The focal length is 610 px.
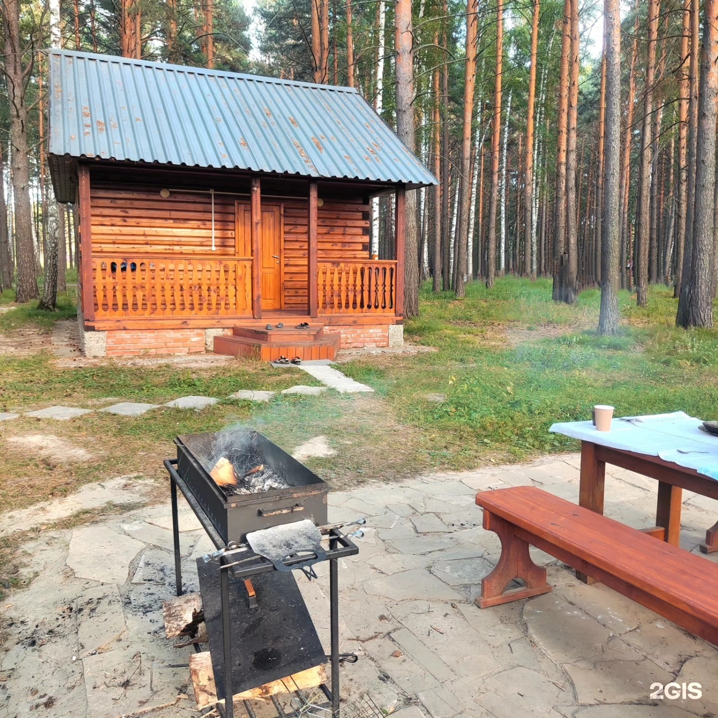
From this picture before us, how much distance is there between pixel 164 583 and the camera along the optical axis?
3.12m

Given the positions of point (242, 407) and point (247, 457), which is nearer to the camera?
point (247, 457)

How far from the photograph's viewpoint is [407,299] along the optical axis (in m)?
14.6

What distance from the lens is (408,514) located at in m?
4.04

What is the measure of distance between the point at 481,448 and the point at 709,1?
11.4 m

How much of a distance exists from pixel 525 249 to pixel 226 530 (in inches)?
1589

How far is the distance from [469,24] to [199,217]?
10.7 meters

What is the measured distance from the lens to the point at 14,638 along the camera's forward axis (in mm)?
2613

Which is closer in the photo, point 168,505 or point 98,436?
point 168,505

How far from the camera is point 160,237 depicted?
11.2 m

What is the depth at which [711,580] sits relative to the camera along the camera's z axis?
2.15 m

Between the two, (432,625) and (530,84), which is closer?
(432,625)

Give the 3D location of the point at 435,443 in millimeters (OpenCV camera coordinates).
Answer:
(710, 779, 5637)

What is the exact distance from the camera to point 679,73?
17047 millimetres

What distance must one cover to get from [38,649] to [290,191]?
1076 cm

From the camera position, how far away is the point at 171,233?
37.1 feet

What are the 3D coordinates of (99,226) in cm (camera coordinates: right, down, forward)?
(-462, -236, 1081)

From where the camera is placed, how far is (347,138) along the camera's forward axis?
11.6 m

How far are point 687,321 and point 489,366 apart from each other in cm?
573

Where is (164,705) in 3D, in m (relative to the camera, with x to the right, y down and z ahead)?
(-0.71, 1.27, 2.22)

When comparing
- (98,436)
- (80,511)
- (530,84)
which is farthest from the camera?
(530,84)

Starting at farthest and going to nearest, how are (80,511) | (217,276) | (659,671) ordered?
(217,276) > (80,511) > (659,671)

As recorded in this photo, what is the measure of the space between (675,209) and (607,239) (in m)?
19.2
